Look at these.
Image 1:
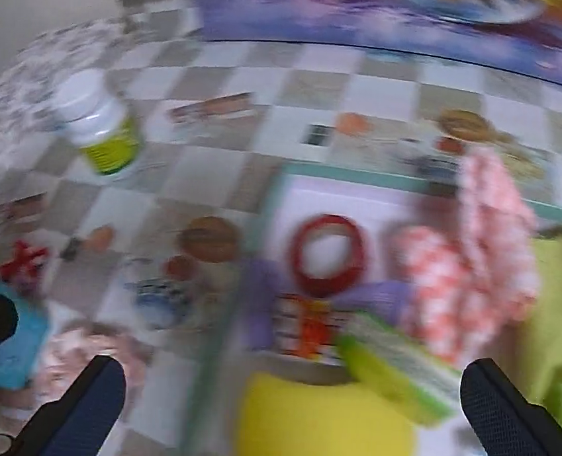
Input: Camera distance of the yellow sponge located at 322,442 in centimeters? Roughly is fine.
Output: 19 cm.
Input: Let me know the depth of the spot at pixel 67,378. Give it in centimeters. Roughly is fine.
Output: 24 cm.
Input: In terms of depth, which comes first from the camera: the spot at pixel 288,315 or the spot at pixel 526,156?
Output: The spot at pixel 288,315.
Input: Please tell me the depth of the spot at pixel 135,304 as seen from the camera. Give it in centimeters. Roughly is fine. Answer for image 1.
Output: 29 cm.
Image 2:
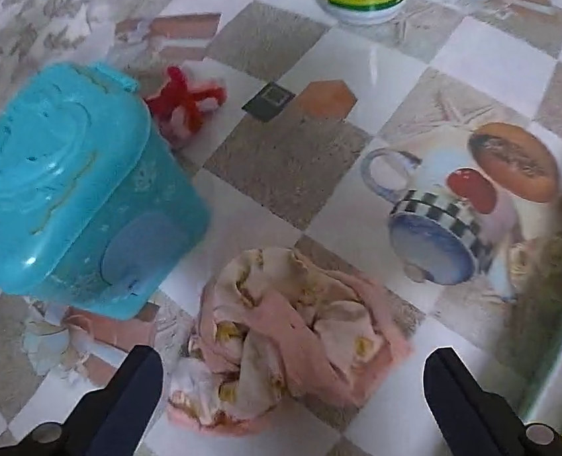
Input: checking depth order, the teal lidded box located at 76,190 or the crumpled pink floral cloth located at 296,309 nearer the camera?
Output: The teal lidded box.
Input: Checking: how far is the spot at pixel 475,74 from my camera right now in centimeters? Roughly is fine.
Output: 20 cm.
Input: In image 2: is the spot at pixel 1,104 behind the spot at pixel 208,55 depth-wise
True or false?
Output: True.
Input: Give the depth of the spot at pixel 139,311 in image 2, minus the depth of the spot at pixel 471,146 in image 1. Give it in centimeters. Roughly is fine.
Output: -13 cm.
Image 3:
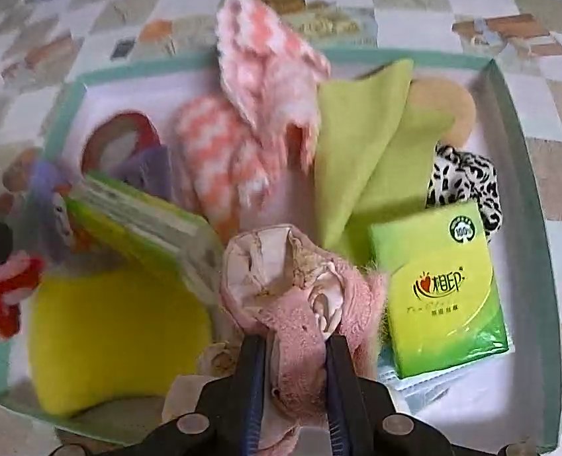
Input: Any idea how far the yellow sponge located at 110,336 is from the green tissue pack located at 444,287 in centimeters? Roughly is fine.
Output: 15 cm.
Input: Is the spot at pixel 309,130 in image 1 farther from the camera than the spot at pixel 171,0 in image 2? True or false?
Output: True.
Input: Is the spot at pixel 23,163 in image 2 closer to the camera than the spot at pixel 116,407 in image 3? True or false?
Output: True.
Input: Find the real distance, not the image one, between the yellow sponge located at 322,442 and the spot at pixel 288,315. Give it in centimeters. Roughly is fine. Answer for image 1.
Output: 7 cm.
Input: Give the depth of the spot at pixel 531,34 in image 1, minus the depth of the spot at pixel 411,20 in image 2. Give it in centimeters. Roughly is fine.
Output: 10 cm.
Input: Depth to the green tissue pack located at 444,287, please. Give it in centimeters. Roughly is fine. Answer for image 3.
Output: 15 cm.
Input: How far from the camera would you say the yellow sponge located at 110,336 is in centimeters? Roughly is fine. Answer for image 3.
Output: 17 cm.
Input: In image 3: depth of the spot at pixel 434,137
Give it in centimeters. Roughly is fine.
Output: 18 cm.
